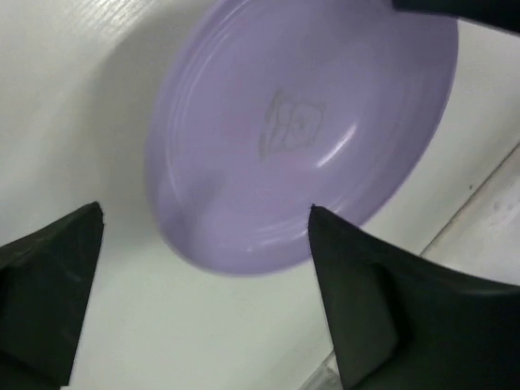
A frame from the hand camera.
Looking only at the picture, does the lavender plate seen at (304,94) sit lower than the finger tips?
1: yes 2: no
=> 2
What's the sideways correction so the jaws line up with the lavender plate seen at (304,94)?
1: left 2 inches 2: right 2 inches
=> 2
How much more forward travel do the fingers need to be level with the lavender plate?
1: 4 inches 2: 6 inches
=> 1
